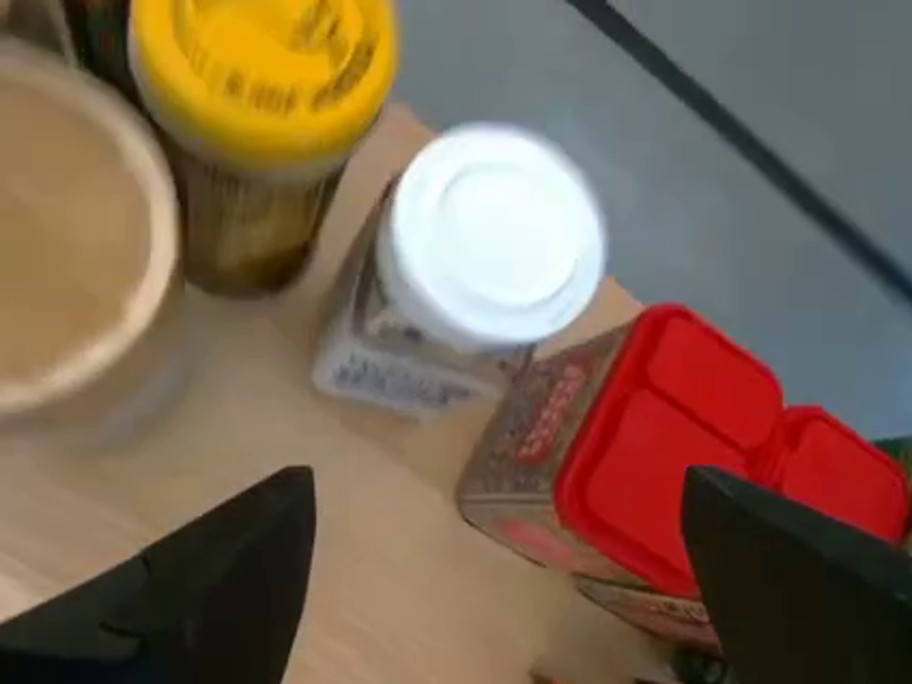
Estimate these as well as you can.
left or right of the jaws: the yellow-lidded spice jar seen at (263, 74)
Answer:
Left
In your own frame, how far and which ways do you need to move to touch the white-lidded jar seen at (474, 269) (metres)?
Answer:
0.004 meters to the left, then 0.029 meters up, then 0.040 meters forward
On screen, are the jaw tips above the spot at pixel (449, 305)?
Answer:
No
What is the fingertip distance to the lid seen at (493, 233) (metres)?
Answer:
0.057 meters
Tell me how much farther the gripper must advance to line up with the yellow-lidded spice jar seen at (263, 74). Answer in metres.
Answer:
0.042 meters
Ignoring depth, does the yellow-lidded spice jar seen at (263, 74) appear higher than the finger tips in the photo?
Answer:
Yes
